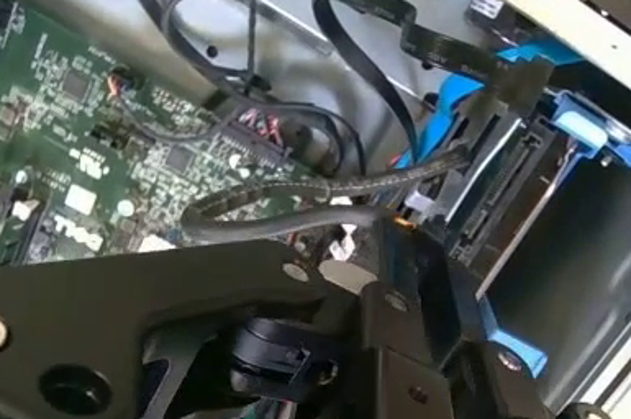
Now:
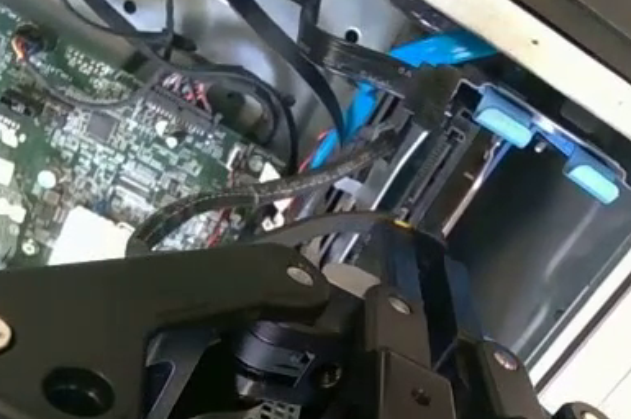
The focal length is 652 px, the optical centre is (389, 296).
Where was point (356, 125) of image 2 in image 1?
[428, 148]
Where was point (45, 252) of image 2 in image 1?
hidden
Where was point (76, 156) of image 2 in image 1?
[153, 187]
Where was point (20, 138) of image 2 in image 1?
[104, 170]
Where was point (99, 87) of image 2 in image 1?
[180, 123]
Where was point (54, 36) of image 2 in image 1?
[143, 77]
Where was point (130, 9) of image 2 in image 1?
[212, 53]
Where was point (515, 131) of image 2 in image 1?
[591, 132]
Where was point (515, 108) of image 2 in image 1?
[590, 114]
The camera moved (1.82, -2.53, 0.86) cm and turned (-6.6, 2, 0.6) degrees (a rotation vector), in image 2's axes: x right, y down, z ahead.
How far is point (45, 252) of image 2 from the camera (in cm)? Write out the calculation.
Match in image 1: hidden, so can't triangulate
Estimated depth ≈ 34.2 cm
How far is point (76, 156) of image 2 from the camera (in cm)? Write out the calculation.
Match in image 1: (153, 187)
Lens distortion: small
Corrected for the turn = (153, 187) rotated by (6.6, -2, -0.6) degrees = (119, 109)
Parallax in y = 109 - 156 = -47 px
Pixels from centre = 109 - 296 = -187 px
Depth = (focal length · move down - pixels from centre · move ahead) / parallax = (652 · (-2.53) - (-187) · 0.86) / (-47) = (-1649.56 - (-160.82)) / (-47) = -1488.74 / (-47) = 31.7 cm
